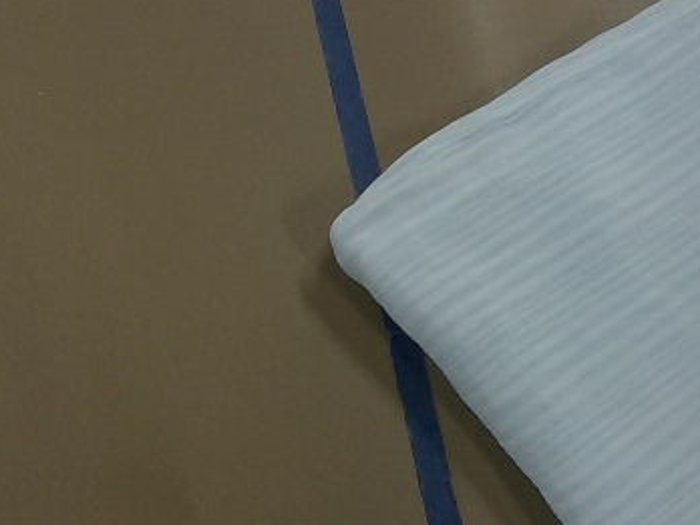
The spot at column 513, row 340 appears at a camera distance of 29.4 cm.
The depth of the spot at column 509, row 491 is 28.1 cm.
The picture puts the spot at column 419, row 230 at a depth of 28.8 cm.
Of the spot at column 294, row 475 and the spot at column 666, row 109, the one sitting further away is the spot at column 666, row 109.
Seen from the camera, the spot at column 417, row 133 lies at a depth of 31.9 cm.
